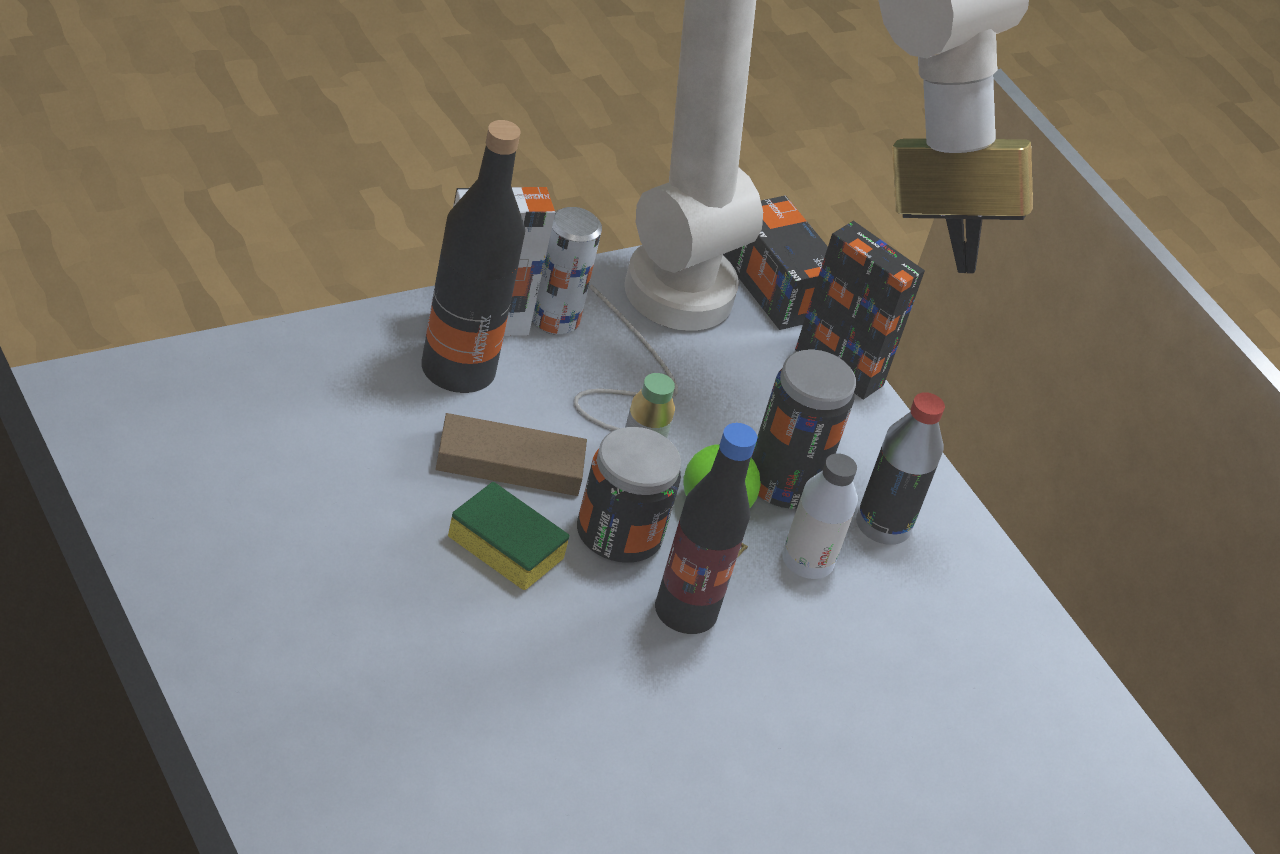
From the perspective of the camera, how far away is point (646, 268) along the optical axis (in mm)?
2564

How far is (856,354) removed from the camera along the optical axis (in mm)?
2511

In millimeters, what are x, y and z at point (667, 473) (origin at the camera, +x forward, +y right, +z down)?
(2244, 25, 43)

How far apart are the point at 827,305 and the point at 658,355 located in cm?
18.1

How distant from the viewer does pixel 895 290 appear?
7.990 ft

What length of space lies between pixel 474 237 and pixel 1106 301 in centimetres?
74.5

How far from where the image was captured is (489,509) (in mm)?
2272

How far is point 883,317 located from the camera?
2462mm

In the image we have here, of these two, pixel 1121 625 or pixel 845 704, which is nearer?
pixel 845 704

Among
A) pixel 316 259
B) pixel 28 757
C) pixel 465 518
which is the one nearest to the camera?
pixel 28 757

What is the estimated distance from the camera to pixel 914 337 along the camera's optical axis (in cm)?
297.2

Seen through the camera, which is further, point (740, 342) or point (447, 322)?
point (740, 342)

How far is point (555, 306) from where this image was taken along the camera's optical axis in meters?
2.48

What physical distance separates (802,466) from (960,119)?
1.275ft

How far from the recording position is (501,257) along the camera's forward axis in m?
2.31

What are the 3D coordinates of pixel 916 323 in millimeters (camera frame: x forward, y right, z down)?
(2962, 336, -126)

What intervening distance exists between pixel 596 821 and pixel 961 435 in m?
1.00
